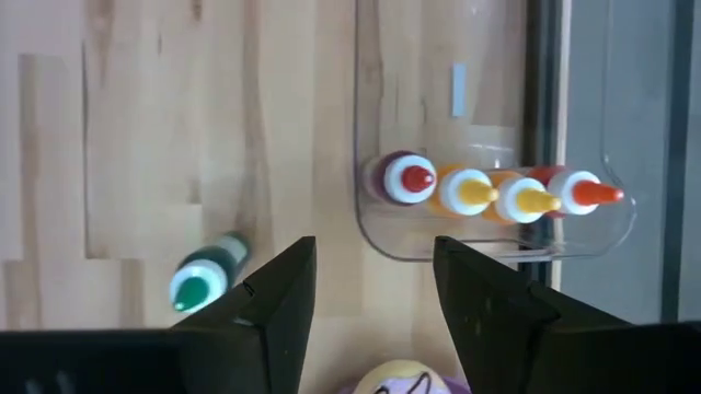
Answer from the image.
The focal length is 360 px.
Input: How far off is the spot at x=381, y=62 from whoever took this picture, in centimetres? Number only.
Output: 29.7
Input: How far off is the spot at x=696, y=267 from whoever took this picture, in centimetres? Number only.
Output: 38.6
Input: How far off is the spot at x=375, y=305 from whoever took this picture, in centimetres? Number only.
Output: 30.6
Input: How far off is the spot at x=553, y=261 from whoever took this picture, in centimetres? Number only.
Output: 31.6
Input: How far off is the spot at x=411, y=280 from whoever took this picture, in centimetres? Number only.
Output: 30.9
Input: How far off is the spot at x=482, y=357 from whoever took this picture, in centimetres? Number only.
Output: 7.9
